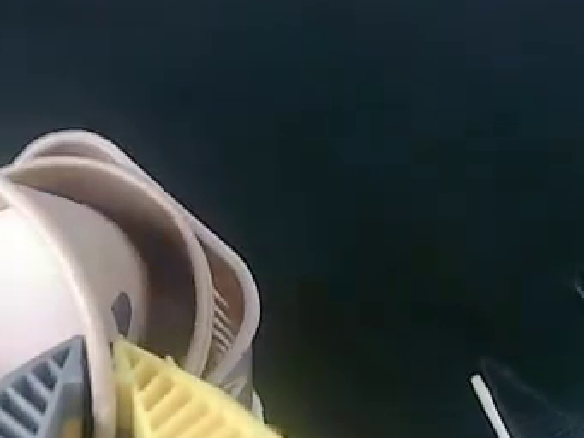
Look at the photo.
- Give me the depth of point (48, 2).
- Roughly 40.9 centimetres.
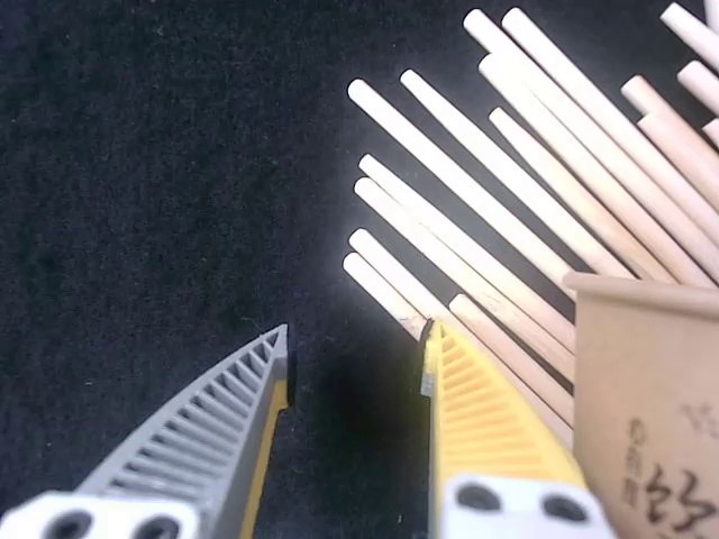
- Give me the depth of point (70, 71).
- Roughly 17.5 centimetres.
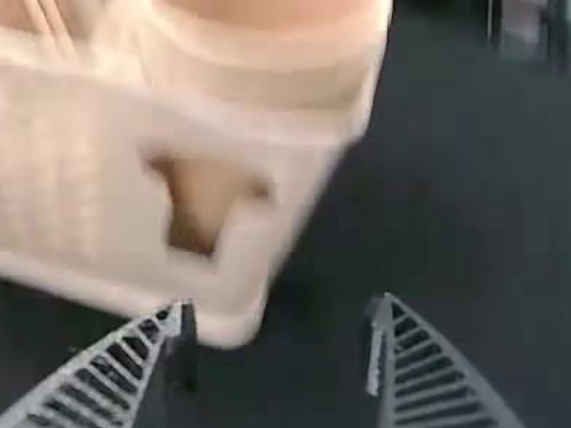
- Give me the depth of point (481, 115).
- Roughly 41.6 centimetres.
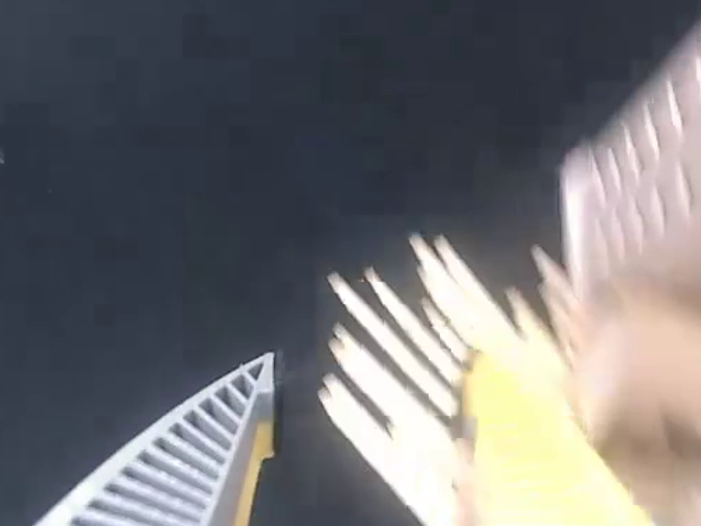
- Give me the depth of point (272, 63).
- Roughly 28.2 centimetres.
